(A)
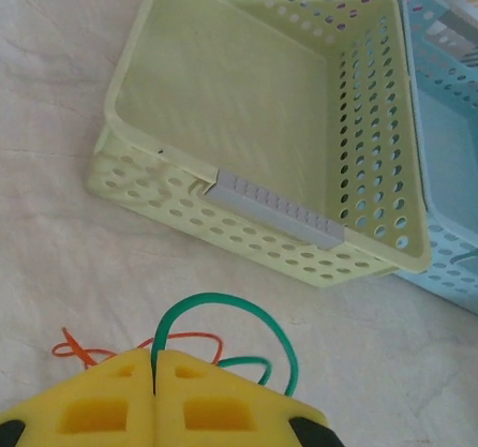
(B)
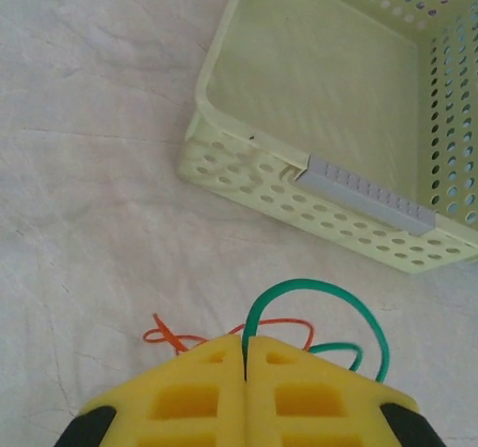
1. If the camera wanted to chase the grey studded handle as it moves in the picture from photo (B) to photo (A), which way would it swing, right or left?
Left.
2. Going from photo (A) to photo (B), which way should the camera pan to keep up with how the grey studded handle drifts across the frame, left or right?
Right.
